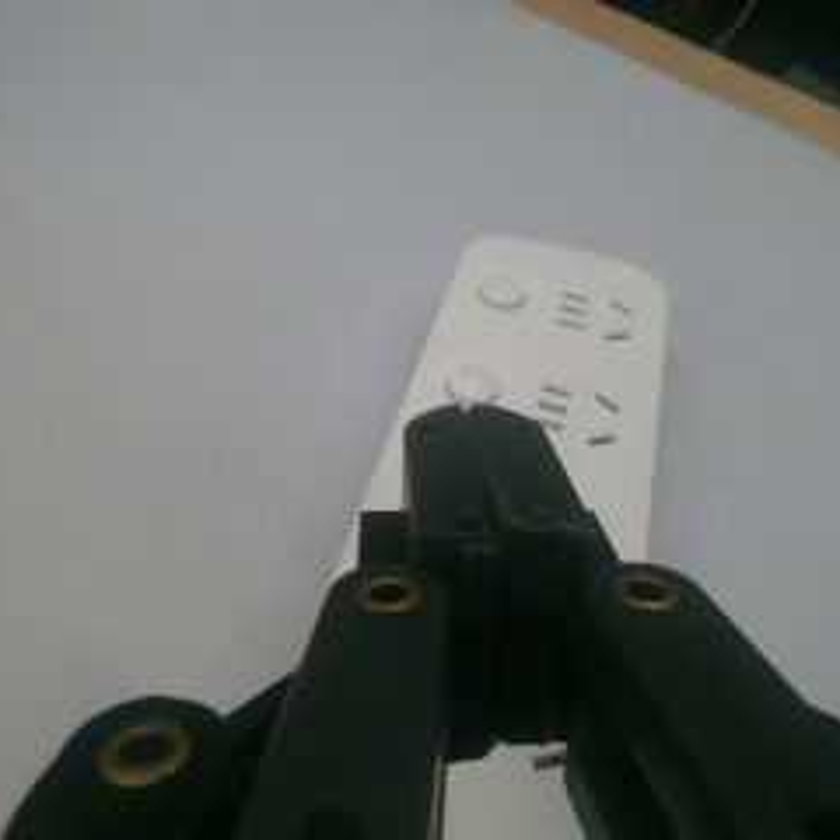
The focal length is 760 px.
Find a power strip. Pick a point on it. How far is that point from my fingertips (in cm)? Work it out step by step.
Where the fingertips would meet: at (444, 464), depth ≈ 11.2 cm
Power strip: at (551, 320), depth ≈ 23.5 cm
Forward = object depth − fingertip depth = 23.5 − 11.2 = 12.3 cm
Right of the fingertips ≈ 4.3 cm
Down from the fingertips ≈ -3.7 cm
Straight-line distance = √(forward² + right² + down²) = √(12.3² + 4.3² + (-3.7)²) = 13.5 cm
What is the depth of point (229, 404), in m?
0.241
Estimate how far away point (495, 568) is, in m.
0.076
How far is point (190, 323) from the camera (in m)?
0.263
